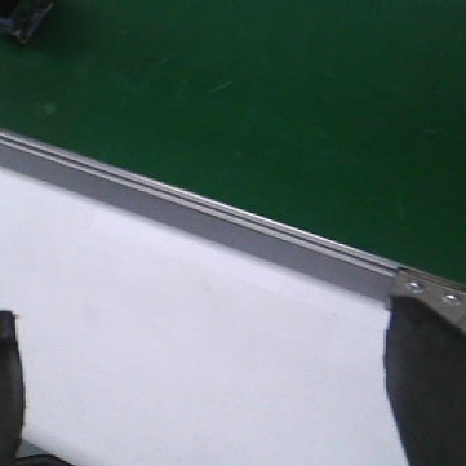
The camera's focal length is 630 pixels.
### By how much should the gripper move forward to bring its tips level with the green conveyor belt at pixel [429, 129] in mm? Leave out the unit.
191

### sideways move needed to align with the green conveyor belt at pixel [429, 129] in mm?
right 104

